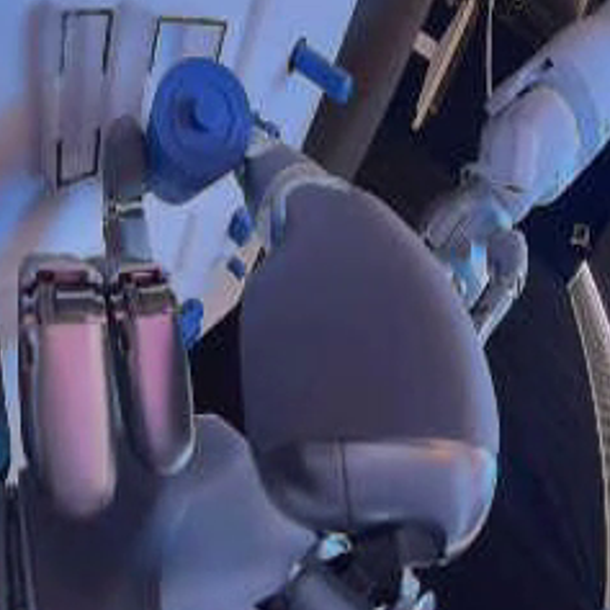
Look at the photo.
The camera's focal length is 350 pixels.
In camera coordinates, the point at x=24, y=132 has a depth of 86 mm.
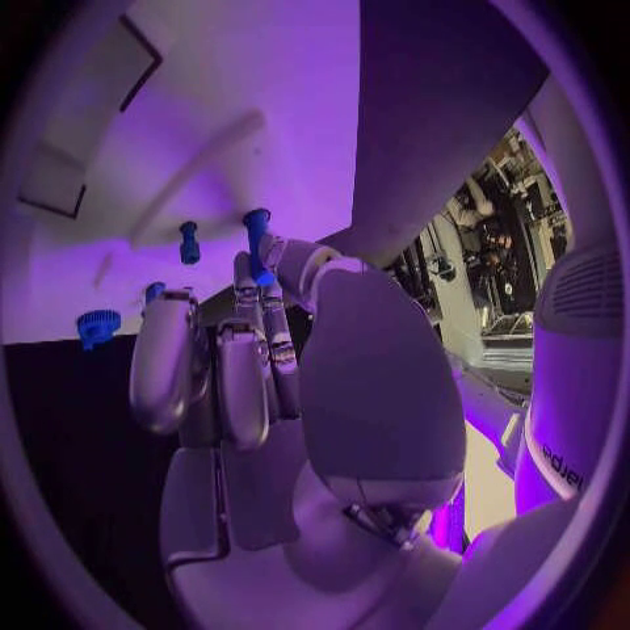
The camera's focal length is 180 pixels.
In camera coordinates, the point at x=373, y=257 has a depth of 424 mm.
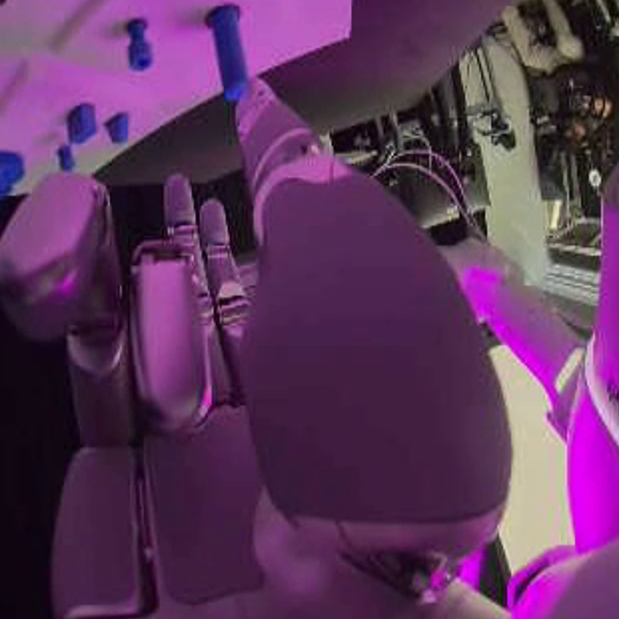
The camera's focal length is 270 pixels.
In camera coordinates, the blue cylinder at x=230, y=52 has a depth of 108 mm.
